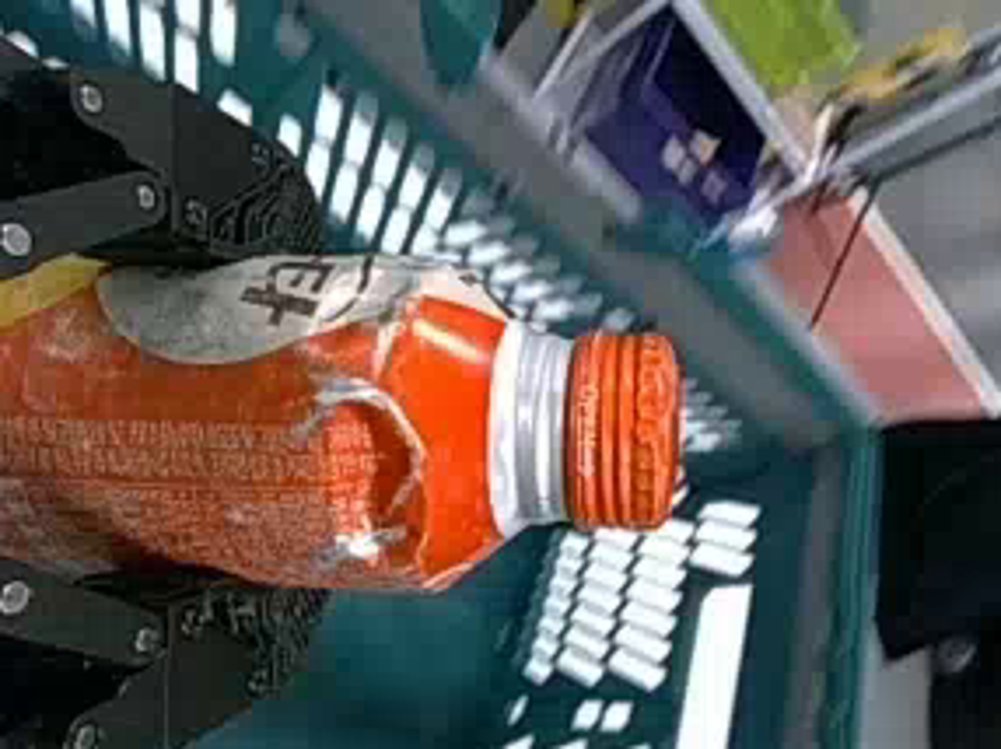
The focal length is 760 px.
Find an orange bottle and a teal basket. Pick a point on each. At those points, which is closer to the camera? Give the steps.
Orange bottle: pixel (288, 421), depth ≈ 12.7 cm
Teal basket: pixel (600, 698), depth ≈ 40.7 cm
Compare the depths: 12.7 < 40.7
Answer: orange bottle
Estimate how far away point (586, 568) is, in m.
0.48
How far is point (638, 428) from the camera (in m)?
0.14
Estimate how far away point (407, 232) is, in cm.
33.0
